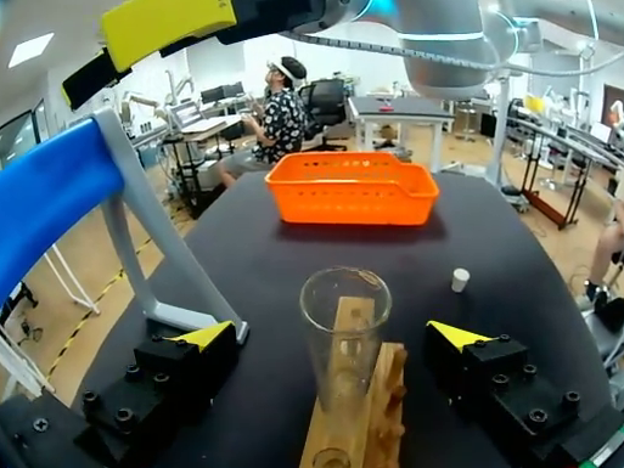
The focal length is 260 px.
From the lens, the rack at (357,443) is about 0.1 meters away.
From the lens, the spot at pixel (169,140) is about 1.6 meters away.
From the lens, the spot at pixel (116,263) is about 1.7 meters away.
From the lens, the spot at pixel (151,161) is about 4.0 meters away.
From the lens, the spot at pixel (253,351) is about 0.3 meters away.
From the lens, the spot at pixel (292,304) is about 0.3 meters away.
